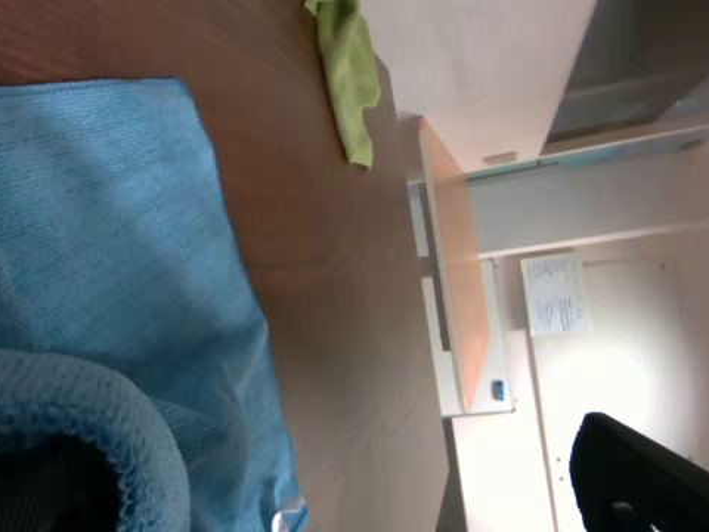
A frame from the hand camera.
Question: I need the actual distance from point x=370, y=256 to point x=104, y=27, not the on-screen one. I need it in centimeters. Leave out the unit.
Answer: 44

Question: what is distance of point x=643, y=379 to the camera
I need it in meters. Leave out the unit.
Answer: 3.40

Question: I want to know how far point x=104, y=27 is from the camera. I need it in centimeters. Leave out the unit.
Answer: 23

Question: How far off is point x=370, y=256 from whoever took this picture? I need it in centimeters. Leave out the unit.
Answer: 63

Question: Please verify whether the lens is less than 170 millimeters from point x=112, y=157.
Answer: no

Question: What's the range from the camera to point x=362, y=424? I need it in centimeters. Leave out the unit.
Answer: 52

